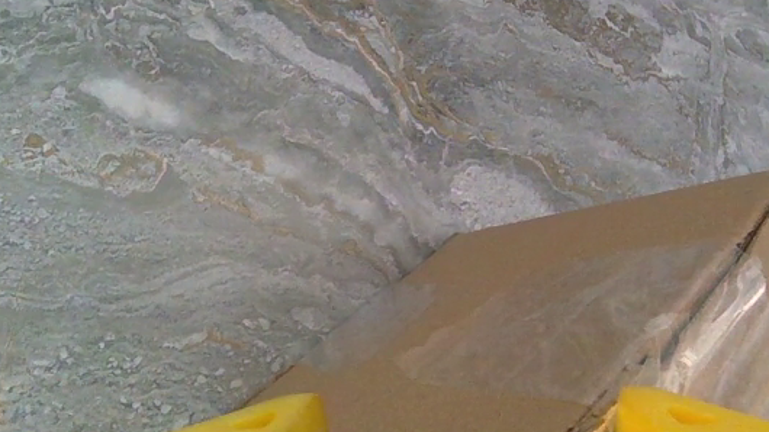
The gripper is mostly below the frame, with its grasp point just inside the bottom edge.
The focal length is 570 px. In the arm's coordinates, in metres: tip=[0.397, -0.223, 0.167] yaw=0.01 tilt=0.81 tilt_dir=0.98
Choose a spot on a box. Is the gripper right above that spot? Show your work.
Box: pixel (469, 387)
Going straight down, the gripper lands at: (270, 361)
Offset right in the picture ≈ 0.017 m
Offset up in the picture ≈ 0.002 m
Picture right, in the arm's axes = (cos(yaw), sin(yaw)) = (cos(0.01), sin(0.01)) = (1.000, 0.010)
Picture up, in the arm's axes = (-sin(yaw), cos(yaw)) = (-0.010, 1.000)
Move = offset right × picture right + offset up × picture up = 0.017 × (1.000, 0.010) + 0.002 × (-0.010, 1.000) = (0.017, 0.002) m
Target = tip + move = (0.397, -0.223) + (0.017, 0.002) = (0.414, -0.221) m
Distance to move = √(0.017² + 0.002²) = 0.017 m
Lined up (within 0.02 m)? 0.017 < 0.02, so yes
